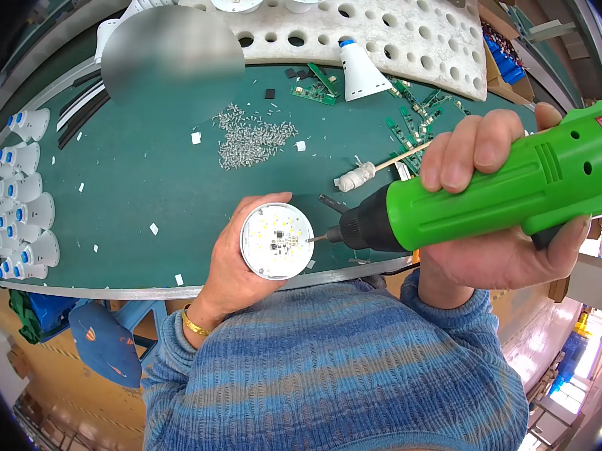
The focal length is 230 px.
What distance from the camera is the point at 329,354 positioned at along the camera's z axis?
0.564ft

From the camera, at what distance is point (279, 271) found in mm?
205

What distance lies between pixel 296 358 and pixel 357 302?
90 mm

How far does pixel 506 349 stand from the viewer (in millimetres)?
1945

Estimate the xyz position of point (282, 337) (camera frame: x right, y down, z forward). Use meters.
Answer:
(-0.018, 0.101, 0.193)

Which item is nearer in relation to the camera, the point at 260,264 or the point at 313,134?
the point at 260,264

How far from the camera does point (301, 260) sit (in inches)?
8.38

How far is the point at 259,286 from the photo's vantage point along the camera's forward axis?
0.213 metres

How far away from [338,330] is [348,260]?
142mm

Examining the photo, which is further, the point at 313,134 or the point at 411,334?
the point at 313,134

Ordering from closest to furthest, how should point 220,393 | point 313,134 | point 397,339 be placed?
point 220,393 → point 397,339 → point 313,134

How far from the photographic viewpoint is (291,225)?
0.699 ft

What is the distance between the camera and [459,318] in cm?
19.8

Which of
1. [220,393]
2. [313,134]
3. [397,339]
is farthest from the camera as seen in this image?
[313,134]

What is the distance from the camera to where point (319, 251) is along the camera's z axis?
0.319m

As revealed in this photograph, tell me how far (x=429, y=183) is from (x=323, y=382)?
15.7 cm

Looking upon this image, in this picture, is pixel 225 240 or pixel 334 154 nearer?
pixel 225 240

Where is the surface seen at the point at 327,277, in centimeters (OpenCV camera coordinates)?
(3.6, 7.3, 32.0)

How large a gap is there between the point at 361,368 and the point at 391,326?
2.07 inches

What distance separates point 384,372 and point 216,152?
0.303 metres

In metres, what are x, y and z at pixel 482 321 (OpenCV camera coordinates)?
(0.214, 0.116, 0.193)

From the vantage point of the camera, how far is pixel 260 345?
7.23 inches

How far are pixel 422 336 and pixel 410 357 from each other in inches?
1.23
